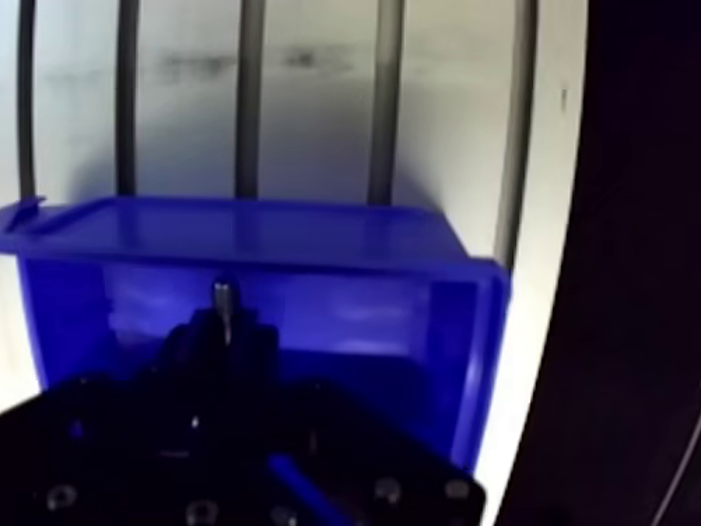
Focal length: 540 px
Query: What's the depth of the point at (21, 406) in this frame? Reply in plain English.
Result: The range from the camera to the point at (21, 406) is 4.3 inches.
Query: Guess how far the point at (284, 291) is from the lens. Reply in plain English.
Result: In camera coordinates, the point at (284, 291) has a depth of 8.1 inches.
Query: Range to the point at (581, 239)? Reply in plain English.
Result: The point at (581, 239) lies at roughly 44.0 inches from the camera.
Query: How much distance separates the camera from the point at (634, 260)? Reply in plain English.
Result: In camera coordinates, the point at (634, 260) has a depth of 44.6 inches.
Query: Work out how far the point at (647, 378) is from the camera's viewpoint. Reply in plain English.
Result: Looking through the camera, the point at (647, 378) is about 48.6 inches away.
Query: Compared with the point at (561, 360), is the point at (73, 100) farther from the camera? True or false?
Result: false
